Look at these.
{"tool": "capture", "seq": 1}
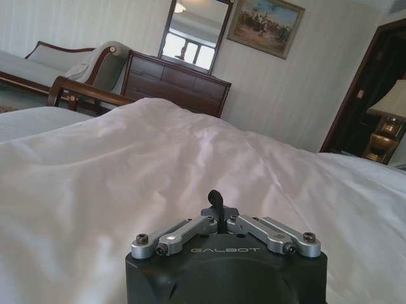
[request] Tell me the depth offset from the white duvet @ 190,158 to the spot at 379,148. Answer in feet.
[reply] 5.3 ft
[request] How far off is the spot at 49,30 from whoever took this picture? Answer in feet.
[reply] 9.9 ft
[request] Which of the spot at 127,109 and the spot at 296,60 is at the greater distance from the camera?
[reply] the spot at 296,60
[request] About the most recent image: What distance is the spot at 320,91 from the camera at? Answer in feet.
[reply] 11.0 ft
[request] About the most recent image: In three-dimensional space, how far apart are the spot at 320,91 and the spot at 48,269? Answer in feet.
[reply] 12.1 ft
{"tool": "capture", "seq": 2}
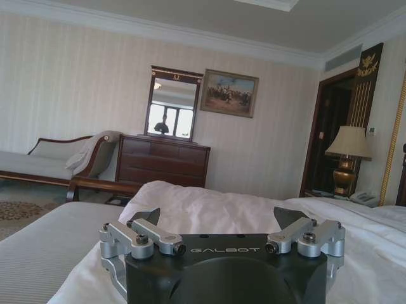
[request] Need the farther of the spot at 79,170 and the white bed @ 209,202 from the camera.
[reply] the spot at 79,170
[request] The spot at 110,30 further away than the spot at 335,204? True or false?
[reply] true
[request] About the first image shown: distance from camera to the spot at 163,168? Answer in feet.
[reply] 1.5 ft
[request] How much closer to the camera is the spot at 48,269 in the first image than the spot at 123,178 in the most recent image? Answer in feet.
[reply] 9.8 ft
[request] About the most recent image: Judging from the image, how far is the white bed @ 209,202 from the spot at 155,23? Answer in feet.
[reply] 10.1 ft
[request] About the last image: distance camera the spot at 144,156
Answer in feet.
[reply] 10.5 ft
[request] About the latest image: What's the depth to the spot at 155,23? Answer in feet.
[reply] 11.5 ft
